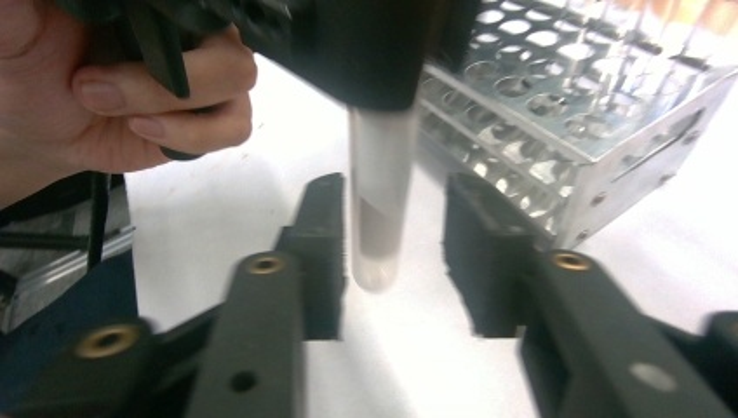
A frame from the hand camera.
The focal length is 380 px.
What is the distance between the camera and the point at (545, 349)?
Approximately 7 cm.
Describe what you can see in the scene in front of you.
A translucent tube hangs from a dark device between two black gripper jaws, above a white surface. A metal rack with rows of round holes stands at the upper right, with some clear tubes in it. A person's hand is visible at the upper left, holding a black object.
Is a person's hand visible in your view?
Yes, a person's hand is visible.
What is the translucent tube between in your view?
The translucent tube is between the two black gripper jaws.
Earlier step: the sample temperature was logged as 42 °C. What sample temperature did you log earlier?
The sample temperature logged earlier was 42 °C.
